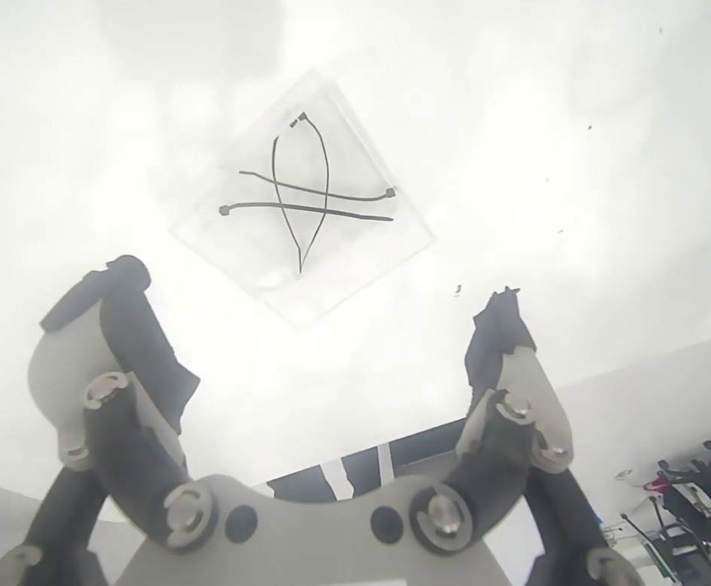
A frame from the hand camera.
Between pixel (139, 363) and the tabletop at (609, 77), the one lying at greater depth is the tabletop at (609, 77).
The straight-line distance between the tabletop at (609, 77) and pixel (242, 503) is 250 millimetres.
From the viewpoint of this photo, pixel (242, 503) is 61 millimetres away.
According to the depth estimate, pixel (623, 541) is 4139 millimetres from the camera.
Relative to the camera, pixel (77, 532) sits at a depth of 68 millimetres.
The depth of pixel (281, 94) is 156 millimetres.
